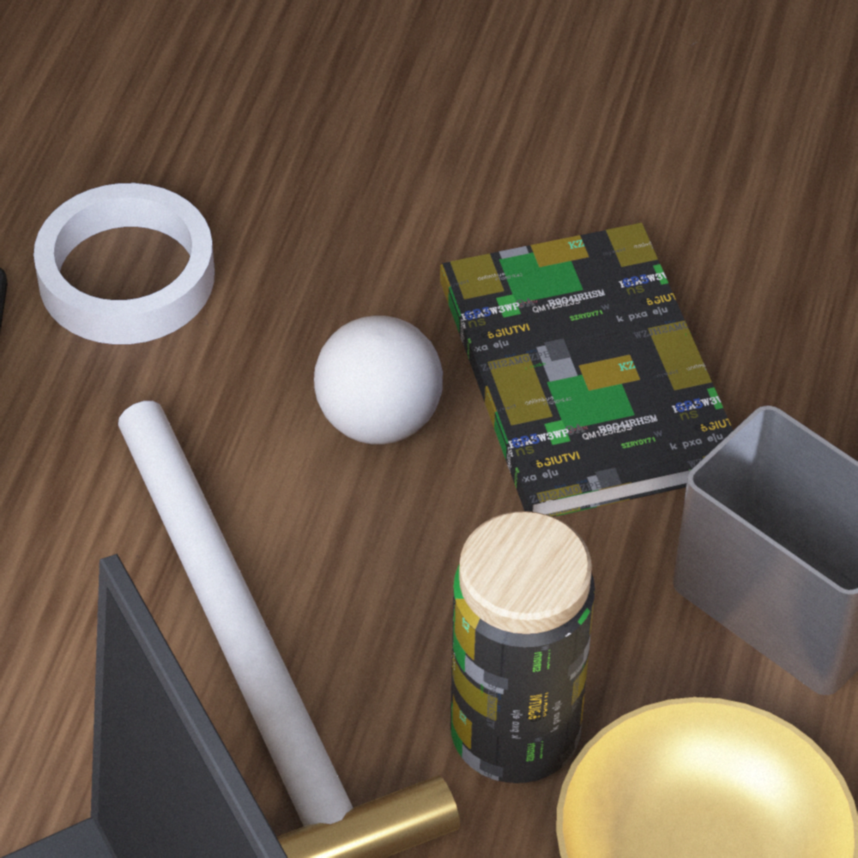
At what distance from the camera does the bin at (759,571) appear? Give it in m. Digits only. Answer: 1.23
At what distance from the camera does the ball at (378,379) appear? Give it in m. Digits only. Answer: 1.31
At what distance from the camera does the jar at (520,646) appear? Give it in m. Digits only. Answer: 1.13
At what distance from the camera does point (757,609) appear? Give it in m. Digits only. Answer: 1.26
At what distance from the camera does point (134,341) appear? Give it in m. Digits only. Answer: 1.40
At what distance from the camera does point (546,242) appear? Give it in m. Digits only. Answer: 1.43
